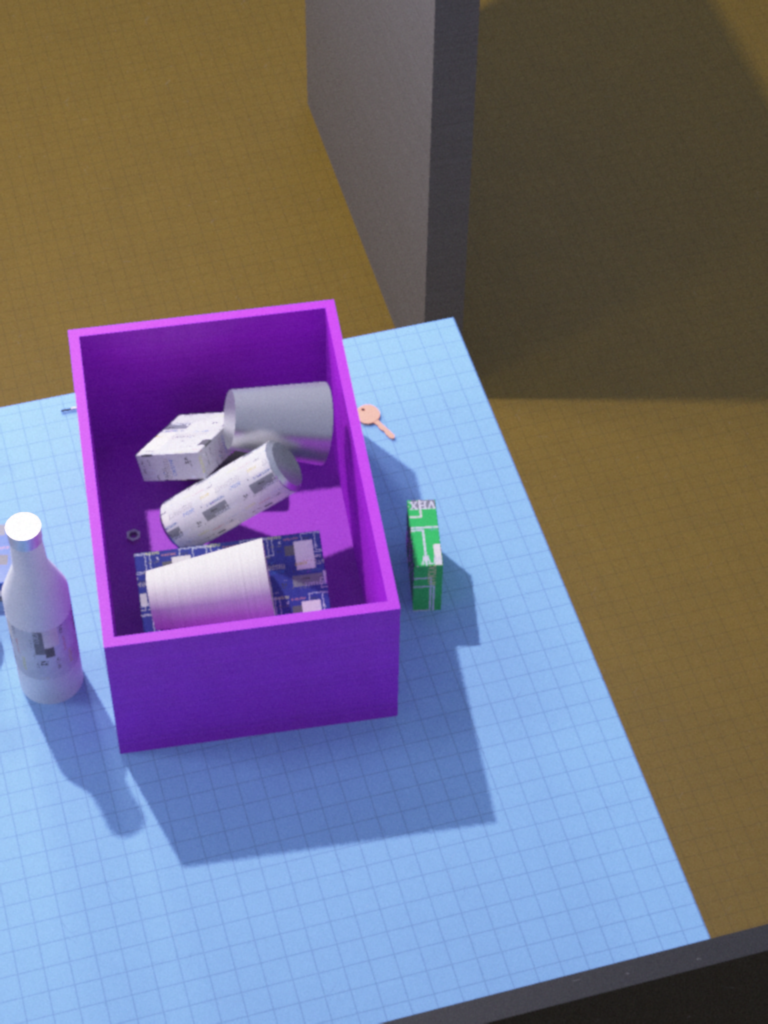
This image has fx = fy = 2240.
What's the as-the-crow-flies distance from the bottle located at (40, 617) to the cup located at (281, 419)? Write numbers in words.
twenty-nine centimetres

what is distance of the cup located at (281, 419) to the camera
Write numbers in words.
two hundred nine centimetres

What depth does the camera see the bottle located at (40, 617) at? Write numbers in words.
one hundred ninety-nine centimetres

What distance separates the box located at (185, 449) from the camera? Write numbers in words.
two hundred ten centimetres

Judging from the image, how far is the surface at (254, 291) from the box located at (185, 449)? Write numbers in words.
one hundred sixty centimetres

